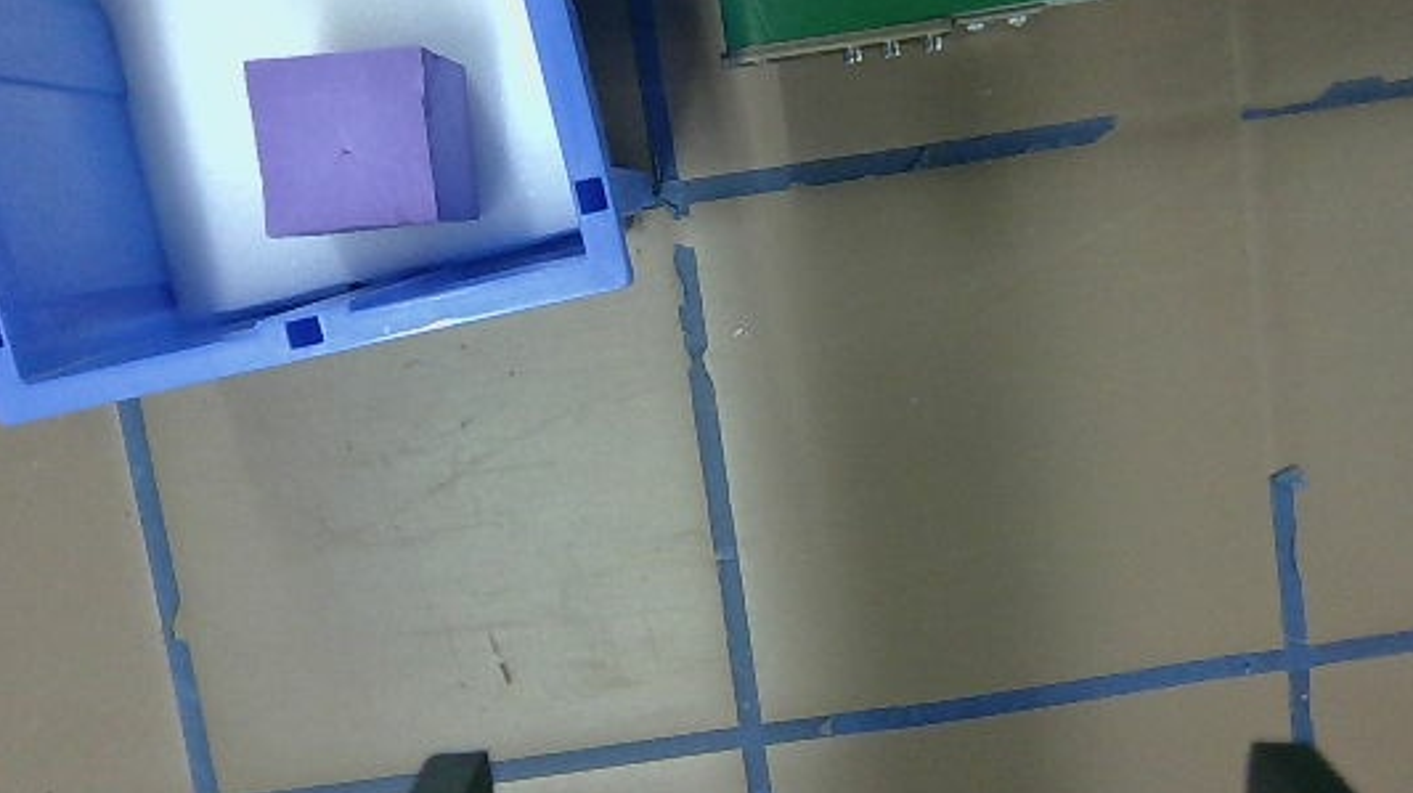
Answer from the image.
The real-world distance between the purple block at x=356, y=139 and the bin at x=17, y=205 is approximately 0.108 m.
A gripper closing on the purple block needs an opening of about 0.074 m.
